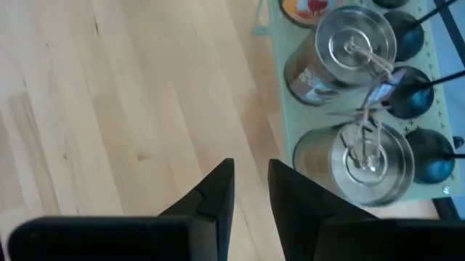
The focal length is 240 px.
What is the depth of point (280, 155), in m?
0.418
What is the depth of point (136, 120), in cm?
40.5
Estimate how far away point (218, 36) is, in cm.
43.3
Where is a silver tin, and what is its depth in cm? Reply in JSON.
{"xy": [327, 72], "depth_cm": 20.6}
